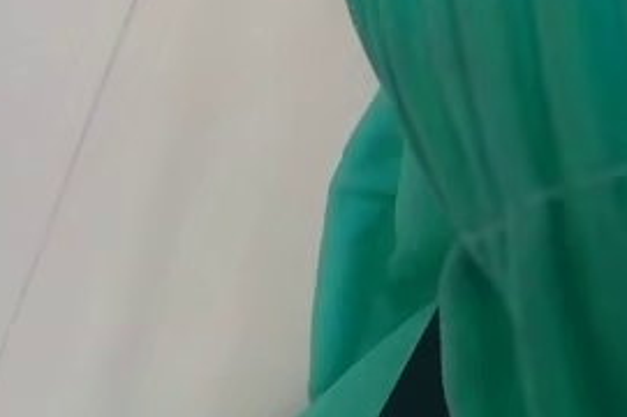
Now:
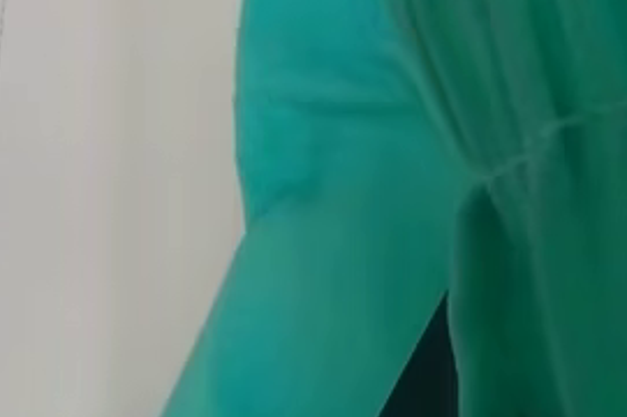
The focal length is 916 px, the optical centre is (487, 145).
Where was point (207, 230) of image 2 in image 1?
[249, 339]
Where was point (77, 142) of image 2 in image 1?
[139, 229]
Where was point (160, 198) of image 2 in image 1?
[210, 298]
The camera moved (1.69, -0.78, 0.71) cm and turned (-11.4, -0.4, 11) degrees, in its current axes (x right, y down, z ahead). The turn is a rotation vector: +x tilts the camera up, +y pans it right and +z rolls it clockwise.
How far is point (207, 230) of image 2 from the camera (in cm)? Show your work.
Same point in image 1: (249, 339)
Lens distortion: small
Without the rotation = (249, 339) rotated by (11.4, 0.4, -11) degrees = (285, 195)
Disparity in x = 285 − 207 = 78 px
Pixels from centre = 285 − 487 = -202 px
Depth = (focal length × move right − pixels from centre × move ahead) ÷ disparity = (916 × 1.69 − (-202) × 0.71) ÷ 78 = (1548.04 − (-143.42)) ÷ 78 = 1691.46 ÷ 78 = 21.7 cm
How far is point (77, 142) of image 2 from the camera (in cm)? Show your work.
Same point in image 1: (139, 229)
Lens distortion: small
Without the rotation = (139, 229) rotated by (11.4, 0.4, -11) degrees = (153, 111)
Disparity in x = 153 − 77 = 76 px
Pixels from centre = 153 − 487 = -334 px
Depth = (focal length × move right − pixels from centre × move ahead) ÷ disparity = (916 × 1.69 − (-334) × 0.71) ÷ 76 = (1548.04 − (-237.14)) ÷ 76 = 1785.18 ÷ 76 = 23.5 cm
